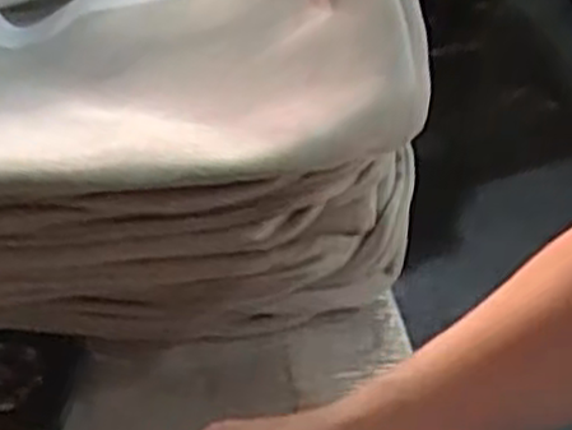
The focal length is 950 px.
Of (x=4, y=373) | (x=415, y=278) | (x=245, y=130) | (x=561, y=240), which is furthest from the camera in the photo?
(x=415, y=278)

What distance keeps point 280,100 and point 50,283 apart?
0.211 metres

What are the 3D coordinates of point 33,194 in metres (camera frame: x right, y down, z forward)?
(-0.168, -0.014, 0.629)

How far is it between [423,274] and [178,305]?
970 mm

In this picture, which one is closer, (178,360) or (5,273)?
(5,273)

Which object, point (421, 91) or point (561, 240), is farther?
point (421, 91)

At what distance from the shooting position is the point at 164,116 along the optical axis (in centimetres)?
67.1

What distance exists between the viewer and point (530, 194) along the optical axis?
174.1 cm

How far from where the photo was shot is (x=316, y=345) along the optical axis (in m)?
0.768

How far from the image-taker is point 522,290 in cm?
51.9

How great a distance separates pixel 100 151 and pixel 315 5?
212 millimetres

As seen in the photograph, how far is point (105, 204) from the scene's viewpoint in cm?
64.4

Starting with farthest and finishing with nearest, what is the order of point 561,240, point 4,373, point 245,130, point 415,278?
point 415,278 > point 4,373 > point 245,130 > point 561,240

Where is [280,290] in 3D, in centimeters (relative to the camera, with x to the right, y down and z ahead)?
(-0.4, 5.8, 74.6)

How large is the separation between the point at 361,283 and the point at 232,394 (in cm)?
13.3

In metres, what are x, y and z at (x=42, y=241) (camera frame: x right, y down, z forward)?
(-0.167, 0.018, 0.651)

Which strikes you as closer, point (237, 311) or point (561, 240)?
point (561, 240)

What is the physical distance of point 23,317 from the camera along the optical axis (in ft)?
2.403

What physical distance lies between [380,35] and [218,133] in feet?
0.459

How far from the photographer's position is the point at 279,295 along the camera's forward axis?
0.750 meters

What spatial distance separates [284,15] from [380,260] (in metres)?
0.211

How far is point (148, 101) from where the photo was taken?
0.693 meters

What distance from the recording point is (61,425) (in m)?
0.725
